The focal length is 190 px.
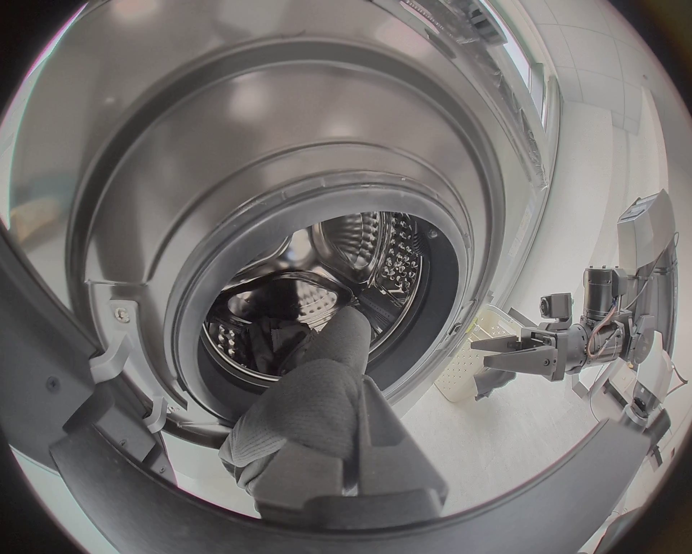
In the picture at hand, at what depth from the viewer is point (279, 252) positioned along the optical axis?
0.39 m

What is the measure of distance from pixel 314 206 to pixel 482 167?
0.528ft

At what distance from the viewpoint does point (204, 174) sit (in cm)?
6.5

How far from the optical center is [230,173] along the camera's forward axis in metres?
0.07

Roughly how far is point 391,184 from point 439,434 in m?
0.76

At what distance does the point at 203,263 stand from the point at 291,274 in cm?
35.6

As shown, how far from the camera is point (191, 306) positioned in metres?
0.08

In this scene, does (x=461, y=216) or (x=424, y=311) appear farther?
(x=424, y=311)

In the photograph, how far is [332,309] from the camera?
0.55 m

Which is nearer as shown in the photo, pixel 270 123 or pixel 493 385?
pixel 270 123

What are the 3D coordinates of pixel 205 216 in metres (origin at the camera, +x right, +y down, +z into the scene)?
(-0.065, -0.028, 0.072)

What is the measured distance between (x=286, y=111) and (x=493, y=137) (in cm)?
16.6

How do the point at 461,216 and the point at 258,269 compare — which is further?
the point at 258,269

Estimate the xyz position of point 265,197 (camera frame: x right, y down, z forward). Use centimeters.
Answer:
(-3.8, -3.7, 8.0)

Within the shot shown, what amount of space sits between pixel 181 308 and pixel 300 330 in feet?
1.01

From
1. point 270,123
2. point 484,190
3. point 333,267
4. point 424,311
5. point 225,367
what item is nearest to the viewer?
point 270,123

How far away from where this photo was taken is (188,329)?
8.7 centimetres

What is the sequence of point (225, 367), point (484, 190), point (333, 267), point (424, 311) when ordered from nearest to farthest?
point (484, 190)
point (225, 367)
point (424, 311)
point (333, 267)

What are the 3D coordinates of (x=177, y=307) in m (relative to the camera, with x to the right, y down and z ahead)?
(-0.091, 0.016, 0.079)

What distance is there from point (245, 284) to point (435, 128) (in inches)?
16.86

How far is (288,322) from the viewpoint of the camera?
1.383 feet

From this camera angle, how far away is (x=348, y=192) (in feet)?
0.31

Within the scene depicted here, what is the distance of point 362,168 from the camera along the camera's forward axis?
96 millimetres
